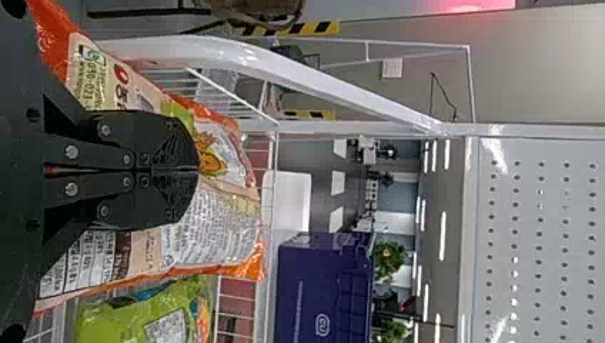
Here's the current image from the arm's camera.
### From where this photo was taken, how far away is the surface at x=521, y=277? Use feet.
The picture puts the surface at x=521, y=277 at a depth of 1.2 feet.

### distance from the surface at x=521, y=277 to the surface at x=326, y=36? Use feet.
The real-world distance between the surface at x=521, y=277 and the surface at x=326, y=36 is approximately 6.8 feet.

### Which lies at a shorter distance from the camera: the surface at x=578, y=197 or the surface at x=460, y=30?
Of the surface at x=578, y=197 and the surface at x=460, y=30, the shallower in depth is the surface at x=578, y=197.

### How far do you reckon the surface at x=578, y=197 is from the surface at x=411, y=70? Use feet.
The surface at x=411, y=70 lies at a distance from the surface at x=578, y=197 of about 5.8 feet.

### Guess how far the surface at x=326, y=36 is from the lens. Use feet.
The surface at x=326, y=36 sits 7.0 feet from the camera.

### Calculate the distance from the surface at x=460, y=30 to the surface at x=323, y=63. Use feet.
As the crow flies, the surface at x=460, y=30 to the surface at x=323, y=63 is 2.9 feet.

